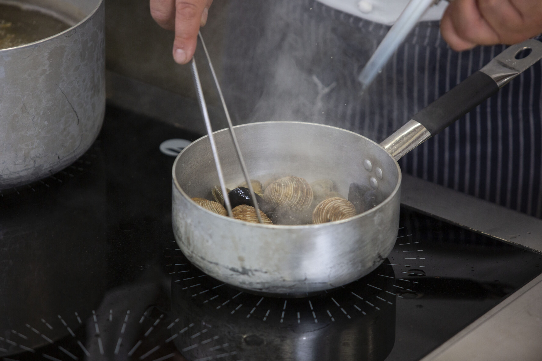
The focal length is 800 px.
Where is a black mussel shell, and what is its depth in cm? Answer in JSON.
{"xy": [247, 199], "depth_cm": 73.4}
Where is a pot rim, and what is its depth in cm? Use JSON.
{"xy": [286, 226], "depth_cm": 60.2}
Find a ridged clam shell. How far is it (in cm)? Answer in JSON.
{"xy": [289, 194], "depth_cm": 75.9}
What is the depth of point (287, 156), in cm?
81.6
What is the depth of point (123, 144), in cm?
91.3
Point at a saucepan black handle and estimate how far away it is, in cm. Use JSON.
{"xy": [456, 103], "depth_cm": 75.7}
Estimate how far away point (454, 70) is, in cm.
95.0
